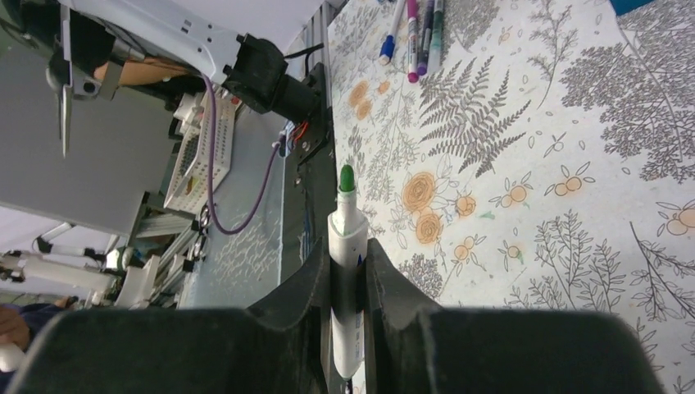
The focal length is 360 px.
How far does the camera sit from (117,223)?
2.110 metres

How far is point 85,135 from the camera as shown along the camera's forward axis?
2080mm

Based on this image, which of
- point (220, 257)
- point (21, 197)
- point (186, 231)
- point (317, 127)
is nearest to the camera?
point (317, 127)

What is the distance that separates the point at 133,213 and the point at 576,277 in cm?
247.1

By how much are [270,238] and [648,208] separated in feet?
1.493

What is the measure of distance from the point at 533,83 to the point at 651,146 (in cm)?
10.2

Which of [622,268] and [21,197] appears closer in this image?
[622,268]

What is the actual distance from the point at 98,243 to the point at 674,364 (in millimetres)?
3453

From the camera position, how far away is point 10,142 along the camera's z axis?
1.831m

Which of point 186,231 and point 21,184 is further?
point 21,184

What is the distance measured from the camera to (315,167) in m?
0.511

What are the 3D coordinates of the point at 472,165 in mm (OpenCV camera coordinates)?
(102, -30, 298)

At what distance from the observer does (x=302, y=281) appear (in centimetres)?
9.5

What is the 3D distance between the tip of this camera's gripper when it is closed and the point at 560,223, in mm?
157

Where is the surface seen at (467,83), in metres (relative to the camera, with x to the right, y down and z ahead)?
(0.111, -0.112, 0.335)

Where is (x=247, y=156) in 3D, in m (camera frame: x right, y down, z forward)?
(-0.229, -0.099, 0.783)

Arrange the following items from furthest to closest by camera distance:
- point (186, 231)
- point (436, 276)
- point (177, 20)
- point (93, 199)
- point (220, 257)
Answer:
point (93, 199)
point (186, 231)
point (220, 257)
point (177, 20)
point (436, 276)

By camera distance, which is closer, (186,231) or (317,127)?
(317,127)

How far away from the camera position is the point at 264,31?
2.586 ft

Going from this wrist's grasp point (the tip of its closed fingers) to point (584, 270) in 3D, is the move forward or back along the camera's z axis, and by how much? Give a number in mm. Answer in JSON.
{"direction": "forward", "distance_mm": 58}

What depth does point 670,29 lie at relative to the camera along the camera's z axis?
216mm

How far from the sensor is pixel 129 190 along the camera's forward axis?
219.8 centimetres

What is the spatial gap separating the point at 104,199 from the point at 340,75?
6.941 ft

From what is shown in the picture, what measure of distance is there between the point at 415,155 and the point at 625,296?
21.2cm

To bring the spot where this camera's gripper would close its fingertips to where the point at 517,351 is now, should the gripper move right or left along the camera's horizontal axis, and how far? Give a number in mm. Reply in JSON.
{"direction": "right", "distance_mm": 16}

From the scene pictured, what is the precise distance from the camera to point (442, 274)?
11.16 inches

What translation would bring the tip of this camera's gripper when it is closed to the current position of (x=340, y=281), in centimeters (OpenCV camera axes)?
(-0.3, 0.9, -2.8)
